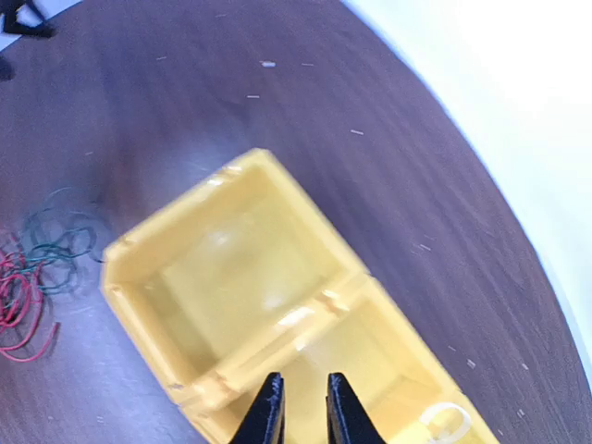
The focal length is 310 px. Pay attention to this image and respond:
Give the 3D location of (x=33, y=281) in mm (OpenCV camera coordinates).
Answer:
(-282, 65, 244)

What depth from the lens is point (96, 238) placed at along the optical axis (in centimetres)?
26.7

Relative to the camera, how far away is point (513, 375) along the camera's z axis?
267 mm

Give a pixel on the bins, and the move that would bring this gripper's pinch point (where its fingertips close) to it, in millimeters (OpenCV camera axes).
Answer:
(301, 388), offset (-1, 92, 155)

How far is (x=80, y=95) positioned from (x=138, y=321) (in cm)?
30.0

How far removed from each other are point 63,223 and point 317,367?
0.293 m

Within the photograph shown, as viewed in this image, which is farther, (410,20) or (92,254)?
(410,20)

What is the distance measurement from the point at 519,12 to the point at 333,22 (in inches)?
9.67

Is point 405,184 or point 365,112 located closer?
point 405,184

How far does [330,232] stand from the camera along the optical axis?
0.721ft

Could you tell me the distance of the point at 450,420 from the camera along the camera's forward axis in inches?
7.40

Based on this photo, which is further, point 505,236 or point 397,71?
point 397,71

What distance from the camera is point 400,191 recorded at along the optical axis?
0.311 meters

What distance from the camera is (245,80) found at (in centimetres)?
33.2

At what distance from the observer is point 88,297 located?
0.250 metres

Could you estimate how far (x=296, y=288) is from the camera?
0.271m

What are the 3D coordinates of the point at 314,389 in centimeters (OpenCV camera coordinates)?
(1.3, 14.8, 24.8)

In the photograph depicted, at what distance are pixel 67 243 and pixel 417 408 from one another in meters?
0.360
